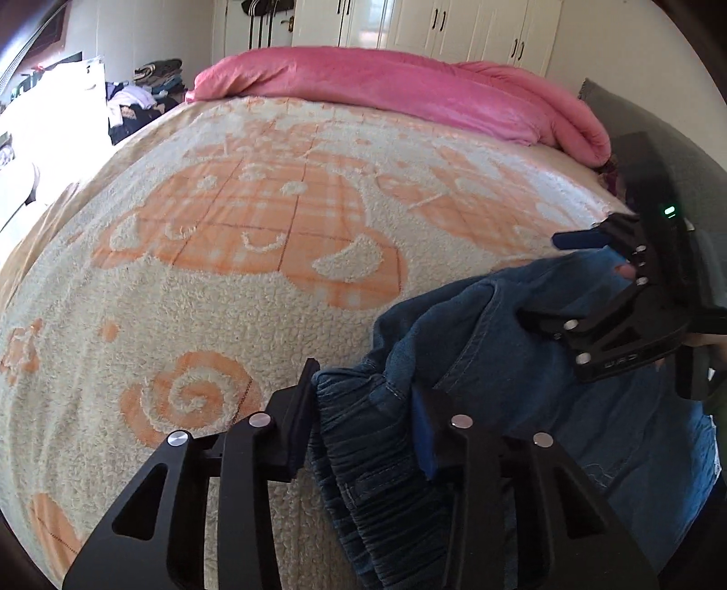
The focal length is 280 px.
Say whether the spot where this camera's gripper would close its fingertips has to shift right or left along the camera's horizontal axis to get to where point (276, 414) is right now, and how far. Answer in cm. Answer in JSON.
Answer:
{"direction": "left", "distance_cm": 2.7}

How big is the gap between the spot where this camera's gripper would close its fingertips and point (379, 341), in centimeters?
1.7

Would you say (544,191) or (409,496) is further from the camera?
(544,191)

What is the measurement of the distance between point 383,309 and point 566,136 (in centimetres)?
127.9

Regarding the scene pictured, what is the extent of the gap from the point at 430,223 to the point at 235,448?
0.714 ft

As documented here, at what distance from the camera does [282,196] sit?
0.22 meters

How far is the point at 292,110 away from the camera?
1.333 ft

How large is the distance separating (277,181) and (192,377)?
7.57 inches

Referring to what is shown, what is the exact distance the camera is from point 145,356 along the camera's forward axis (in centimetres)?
11.4

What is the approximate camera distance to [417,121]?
0.52 m

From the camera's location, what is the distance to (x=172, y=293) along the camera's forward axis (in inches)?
5.56

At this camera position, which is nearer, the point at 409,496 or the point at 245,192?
the point at 409,496

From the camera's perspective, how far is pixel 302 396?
91 millimetres

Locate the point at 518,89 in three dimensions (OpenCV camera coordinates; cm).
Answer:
(60.0, -80.3, 71.0)

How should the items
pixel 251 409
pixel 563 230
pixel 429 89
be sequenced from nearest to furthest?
pixel 251 409, pixel 563 230, pixel 429 89

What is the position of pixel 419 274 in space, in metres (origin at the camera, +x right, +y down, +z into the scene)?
(0.038, -0.016, 0.182)

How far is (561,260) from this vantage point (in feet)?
0.68

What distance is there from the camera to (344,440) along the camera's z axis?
0.10 m

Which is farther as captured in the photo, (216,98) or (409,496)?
(216,98)

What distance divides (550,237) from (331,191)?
25.1 centimetres

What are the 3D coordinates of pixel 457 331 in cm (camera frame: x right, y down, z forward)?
(4.8, 1.6, 13.4)

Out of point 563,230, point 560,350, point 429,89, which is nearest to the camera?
point 560,350

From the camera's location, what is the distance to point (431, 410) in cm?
8.5

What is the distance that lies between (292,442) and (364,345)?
0.08 m

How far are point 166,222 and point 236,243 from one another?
0.08 meters

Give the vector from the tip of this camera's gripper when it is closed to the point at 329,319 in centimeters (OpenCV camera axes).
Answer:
(-1.7, -2.4, 1.9)

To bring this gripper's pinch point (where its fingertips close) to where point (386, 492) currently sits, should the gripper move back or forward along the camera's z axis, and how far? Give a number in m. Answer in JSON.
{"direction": "back", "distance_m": 0.045}
